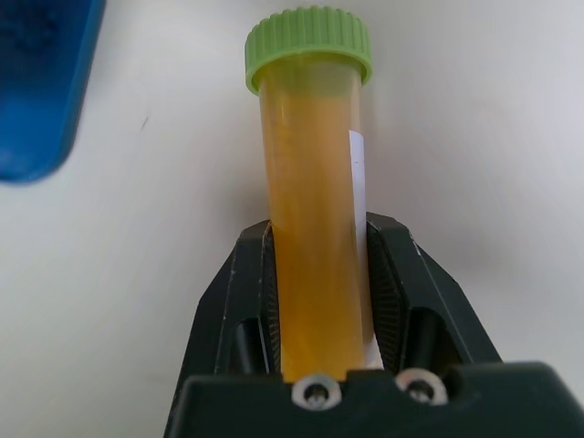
Query: what's the real distance the tube near (315, 182) to the spot at (386, 122)
[cm]
Result: approx. 4 centimeters
Query: Checking: how far is the spot at (31, 172) from the spot at (280, 269), in cm?
Result: approx. 9 centimeters
Query: Which sits closer to the camera, the spot at (31, 172) or the spot at (280, 269), in this frame?
Result: the spot at (280, 269)
Query: The spot at (303, 241) to the spot at (55, 60), how far, in cm?
Result: approx. 9 centimeters
Query: So how far away from us is the tube near (315, 182) in this picture, in cm?
Result: approx. 8 centimeters
Query: The spot at (303, 241) closer than the spot at (386, 122)? Write 1 for yes and 0 for no.
Result: 1
Query: Give the depth of the spot at (74, 34) relative to the camera. [cm]
Result: approx. 11 centimeters
